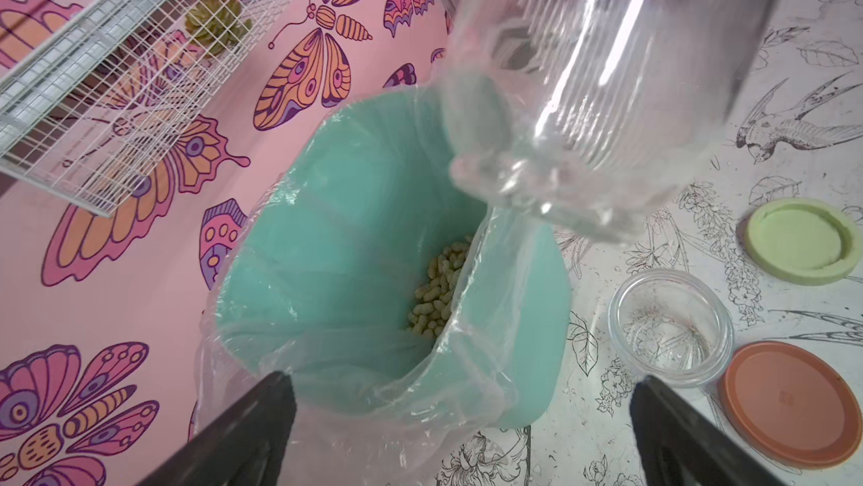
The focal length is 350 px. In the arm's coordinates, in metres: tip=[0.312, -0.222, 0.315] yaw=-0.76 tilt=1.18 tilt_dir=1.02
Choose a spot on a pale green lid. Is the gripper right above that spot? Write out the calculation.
Pale green lid: pixel (806, 244)
Going straight down, the gripper lands at: (614, 458)
Error right in the picture: about 0.210 m
Error up in the picture: about 0.150 m
Picture right, in the arm's axes = (cos(yaw), sin(yaw)) = (cos(-0.76), sin(-0.76)) = (0.725, -0.689)
Picture up, in the arm's axes = (-sin(yaw), cos(yaw)) = (0.689, 0.725)
Move = error right * picture right + error up * picture up = 0.210 * (0.725, -0.689) + 0.150 * (0.689, 0.725) = (0.256, -0.036) m
Goal = tip + move = (0.312, -0.222) + (0.256, -0.036) = (0.568, -0.258) m
Length of the move = sqrt(0.256^2 + (-0.036)^2) = 0.259 m
Lined up (within 0.02 m)? 0.259 >= 0.02, so no
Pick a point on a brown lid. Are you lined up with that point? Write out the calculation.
Brown lid: pixel (789, 402)
Going straight down, the gripper lands at: (614, 458)
Error right in the picture: about 0.139 m
Error up in the picture: about 0.030 m
Picture right, in the arm's axes = (cos(yaw), sin(yaw)) = (cos(-0.76), sin(-0.76)) = (0.725, -0.689)
Picture up, in the arm's axes = (-sin(yaw), cos(yaw)) = (0.689, 0.725)
Move = error right * picture right + error up * picture up = 0.139 * (0.725, -0.689) + 0.030 * (0.689, 0.725) = (0.121, -0.074) m
Goal = tip + move = (0.312, -0.222) + (0.121, -0.074) = (0.433, -0.296) m
Length of the move = sqrt(0.121^2 + (-0.074)^2) = 0.142 m
Lined up (within 0.02 m)? 0.142 >= 0.02, so no
